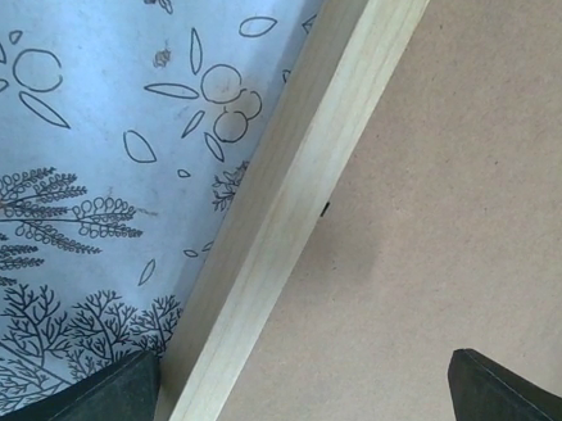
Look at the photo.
lateral offset of the leaf-print cloth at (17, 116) from the gripper fingers? I need it in centimetres. Roughly is fine. -> Close to 5 cm to the left.
